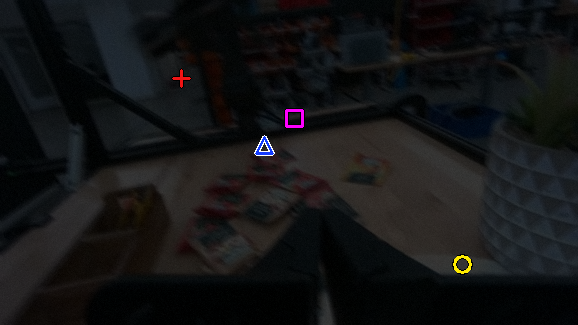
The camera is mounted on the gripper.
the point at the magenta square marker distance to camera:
2.5 ft
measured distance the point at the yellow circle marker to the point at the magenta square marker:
1.8 ft
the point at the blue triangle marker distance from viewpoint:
2.2 ft
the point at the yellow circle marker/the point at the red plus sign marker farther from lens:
the point at the red plus sign marker
